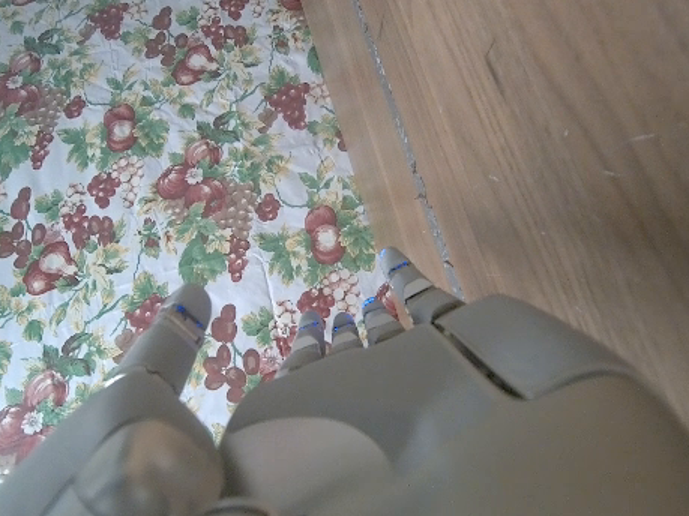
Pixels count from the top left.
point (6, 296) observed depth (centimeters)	51
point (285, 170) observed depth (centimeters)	59
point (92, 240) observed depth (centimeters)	54
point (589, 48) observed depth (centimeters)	12
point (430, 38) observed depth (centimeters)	22
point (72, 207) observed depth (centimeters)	56
